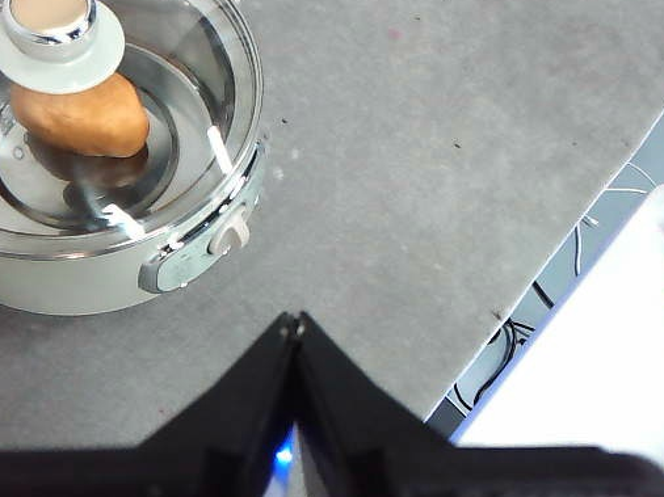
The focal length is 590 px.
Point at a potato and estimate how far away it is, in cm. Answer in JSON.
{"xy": [80, 114], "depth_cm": 38.9}
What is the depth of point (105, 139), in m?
0.409
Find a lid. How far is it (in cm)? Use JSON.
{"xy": [62, 80], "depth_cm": 32.6}
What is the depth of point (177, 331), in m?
0.450
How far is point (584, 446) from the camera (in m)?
0.057
